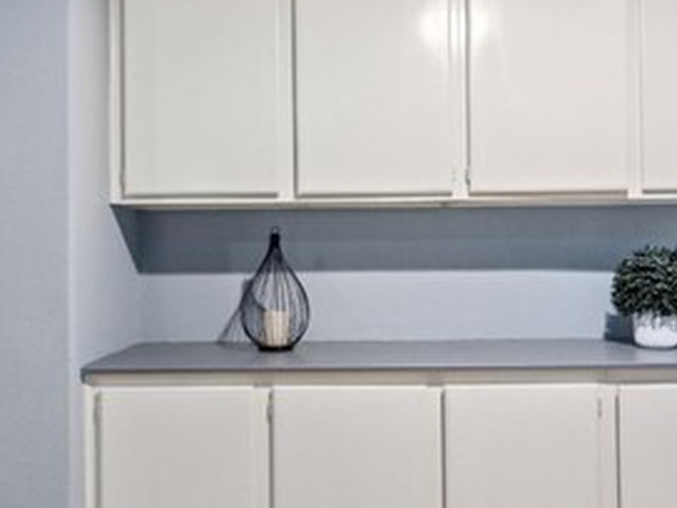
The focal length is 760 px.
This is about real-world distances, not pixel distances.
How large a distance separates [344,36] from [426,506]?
1.44m

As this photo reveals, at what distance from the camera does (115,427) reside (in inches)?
85.7

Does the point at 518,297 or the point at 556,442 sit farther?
the point at 518,297

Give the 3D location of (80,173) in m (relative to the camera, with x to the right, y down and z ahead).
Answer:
(-0.74, -0.23, 2.19)

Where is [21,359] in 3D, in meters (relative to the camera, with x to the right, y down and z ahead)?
(-0.88, 0.29, 2.11)

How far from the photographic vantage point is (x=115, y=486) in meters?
2.17

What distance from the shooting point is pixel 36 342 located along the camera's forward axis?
83.1 inches

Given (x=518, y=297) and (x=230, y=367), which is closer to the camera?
(x=230, y=367)

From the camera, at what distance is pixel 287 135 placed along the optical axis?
2.41m

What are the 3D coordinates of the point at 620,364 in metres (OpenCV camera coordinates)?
(0.81, 0.32, 2.18)

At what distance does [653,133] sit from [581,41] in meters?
0.37

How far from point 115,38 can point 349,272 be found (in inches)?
43.5

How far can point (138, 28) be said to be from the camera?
2404mm

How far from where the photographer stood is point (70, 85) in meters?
2.14

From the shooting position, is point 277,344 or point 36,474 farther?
point 277,344

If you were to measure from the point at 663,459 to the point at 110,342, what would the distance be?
170 cm

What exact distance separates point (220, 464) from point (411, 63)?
1349mm

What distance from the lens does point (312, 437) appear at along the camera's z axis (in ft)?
7.15

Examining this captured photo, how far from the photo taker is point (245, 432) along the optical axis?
2.18 m

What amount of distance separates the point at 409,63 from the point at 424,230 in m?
0.63

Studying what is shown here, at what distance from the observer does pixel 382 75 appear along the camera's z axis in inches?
94.7
